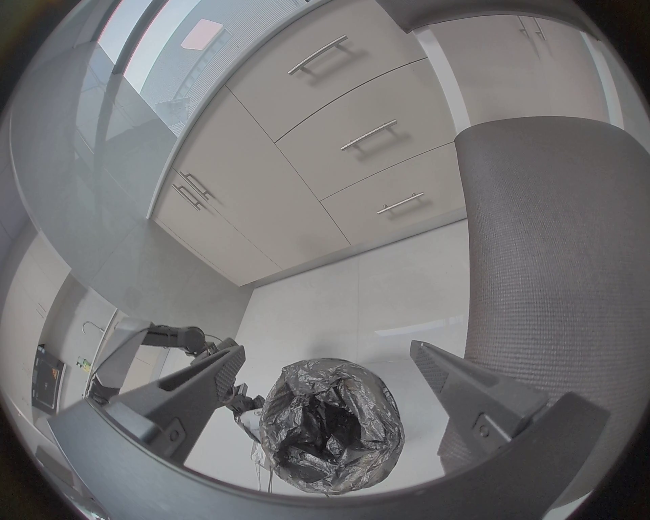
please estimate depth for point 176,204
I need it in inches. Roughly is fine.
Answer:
Approximately 24 inches.
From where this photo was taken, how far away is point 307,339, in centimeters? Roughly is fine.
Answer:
66 centimeters, roughly.
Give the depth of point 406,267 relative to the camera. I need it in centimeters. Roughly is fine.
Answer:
61 centimeters.
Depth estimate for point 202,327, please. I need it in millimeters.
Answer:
About 783 millimeters.
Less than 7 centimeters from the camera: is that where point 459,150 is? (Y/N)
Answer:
N
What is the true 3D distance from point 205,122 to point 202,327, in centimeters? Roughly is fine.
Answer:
I'd say 92 centimeters.
